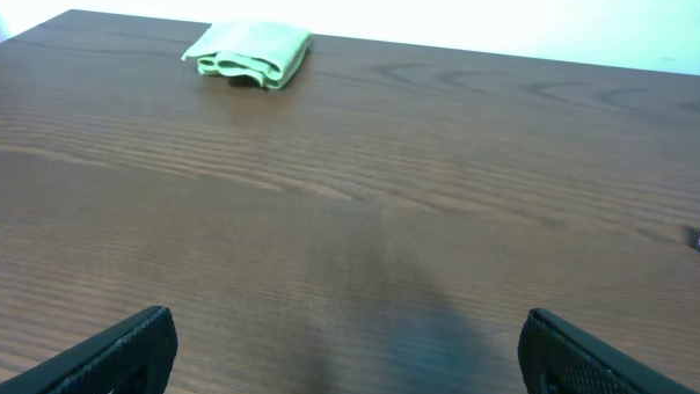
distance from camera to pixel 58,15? 584 mm
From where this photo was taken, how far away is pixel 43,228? 284 mm
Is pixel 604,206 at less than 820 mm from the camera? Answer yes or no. Yes
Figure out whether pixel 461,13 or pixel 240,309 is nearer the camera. Pixel 240,309
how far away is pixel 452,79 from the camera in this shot 494 mm
